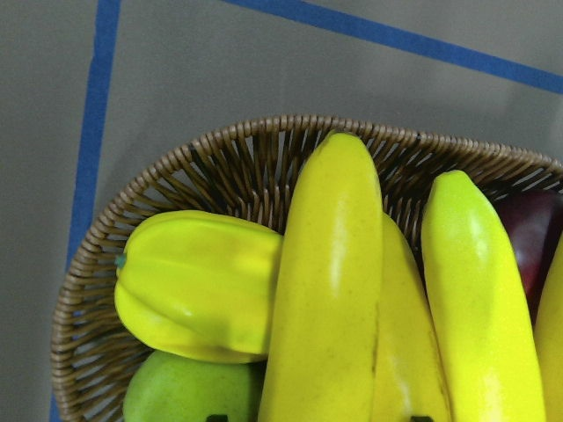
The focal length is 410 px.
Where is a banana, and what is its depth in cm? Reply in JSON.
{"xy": [473, 285], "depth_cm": 14.9}
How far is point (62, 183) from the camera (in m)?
0.20
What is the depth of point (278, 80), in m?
0.21
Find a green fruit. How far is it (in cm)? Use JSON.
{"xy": [174, 389], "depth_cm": 16.1}
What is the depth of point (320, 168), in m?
0.15
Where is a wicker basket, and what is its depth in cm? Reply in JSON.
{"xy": [237, 170], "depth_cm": 19.5}
